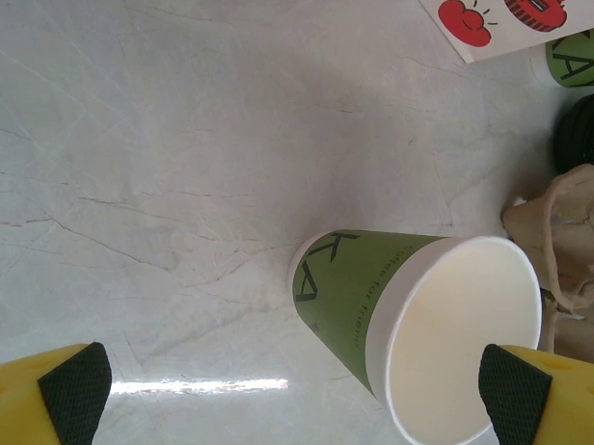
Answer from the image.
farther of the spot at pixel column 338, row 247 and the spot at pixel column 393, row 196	The spot at pixel column 393, row 196
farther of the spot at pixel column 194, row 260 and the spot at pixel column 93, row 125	The spot at pixel column 194, row 260
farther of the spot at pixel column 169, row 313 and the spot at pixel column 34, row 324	The spot at pixel column 169, row 313
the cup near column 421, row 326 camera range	7.9 inches
